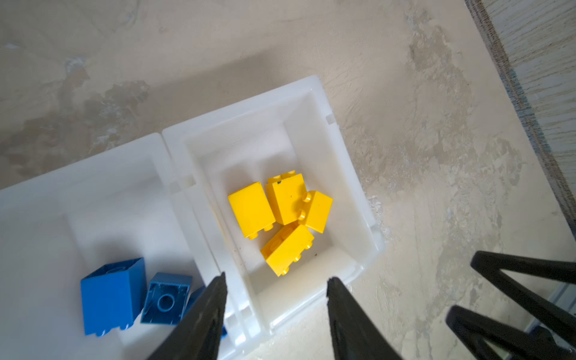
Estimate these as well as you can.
### In Hebrew reading order, which of the blue brick at (112, 289) or the small yellow brick at (249, 203) would be read last?
the blue brick

### If the camera image were accidentally flipped horizontally twice, which side of the gripper would the blue brick at (112, 289) be on, left or right?
left

